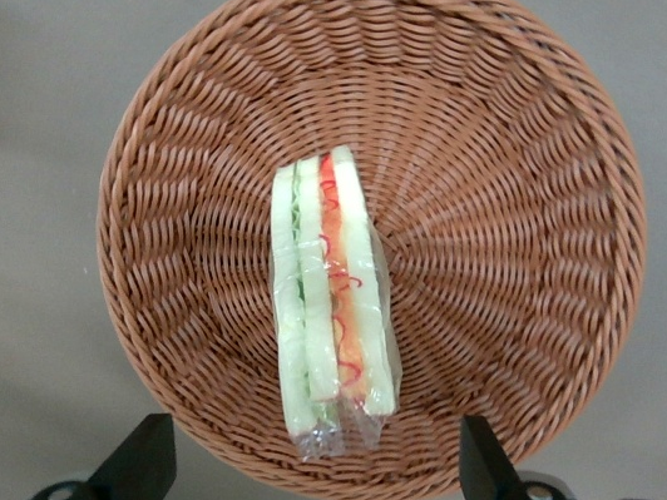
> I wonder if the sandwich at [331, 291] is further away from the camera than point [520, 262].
no
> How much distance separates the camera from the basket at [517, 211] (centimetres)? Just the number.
28.4
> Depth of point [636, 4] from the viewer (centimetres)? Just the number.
27.1
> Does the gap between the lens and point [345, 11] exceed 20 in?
no
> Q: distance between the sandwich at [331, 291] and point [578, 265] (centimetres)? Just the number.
14.6
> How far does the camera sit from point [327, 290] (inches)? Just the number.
8.7
